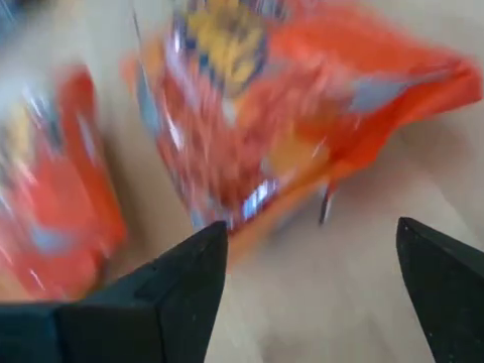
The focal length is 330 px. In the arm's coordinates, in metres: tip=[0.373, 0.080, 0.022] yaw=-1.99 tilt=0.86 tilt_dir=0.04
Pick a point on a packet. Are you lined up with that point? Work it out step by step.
Packet: pixel (279, 120)
Going straight down, the gripper lands at: (339, 252)
Gap right in the picture ≈ -0.006 m
Gap up in the picture ≈ 0.041 m
Picture right, in the arm's axes = (cos(yaw), sin(yaw)) = (cos(-1.99), sin(-1.99)) = (-0.407, -0.913)
Picture up, in the arm's axes = (-sin(yaw), cos(yaw)) = (0.913, -0.407)
Move = gap right × picture right + gap up × picture up = -0.006 × (-0.407, -0.913) + 0.041 × (0.913, -0.407) = (0.040, -0.011) m
New position = tip + move = (0.373, 0.080) + (0.040, -0.011) = (0.413, 0.069) m
Distance to move = √(0.040² + (-0.011)²) = 0.041 m
Lined up (within 0.02 m)? 0.041 ≥ 0.02, so no
